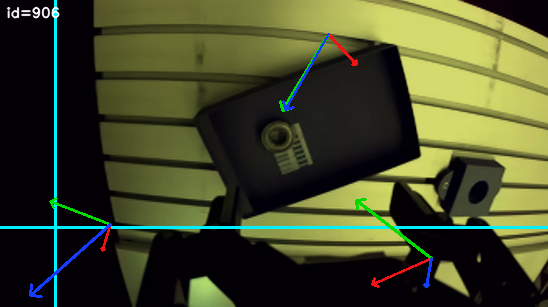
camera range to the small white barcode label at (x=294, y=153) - 33.4 centimeters
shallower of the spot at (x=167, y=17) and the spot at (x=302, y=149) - the spot at (x=167, y=17)
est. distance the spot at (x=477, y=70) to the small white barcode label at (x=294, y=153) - 25.1 centimeters
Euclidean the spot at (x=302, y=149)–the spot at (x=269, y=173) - 4.4 centimeters
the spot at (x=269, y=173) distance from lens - 34.3 centimeters
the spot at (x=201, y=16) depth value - 28.3 centimeters
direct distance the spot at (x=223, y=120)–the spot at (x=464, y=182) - 29.8 centimeters
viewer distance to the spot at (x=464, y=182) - 32.7 centimeters
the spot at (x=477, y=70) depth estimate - 30.5 centimeters
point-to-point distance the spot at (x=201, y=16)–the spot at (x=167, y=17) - 3.5 centimeters
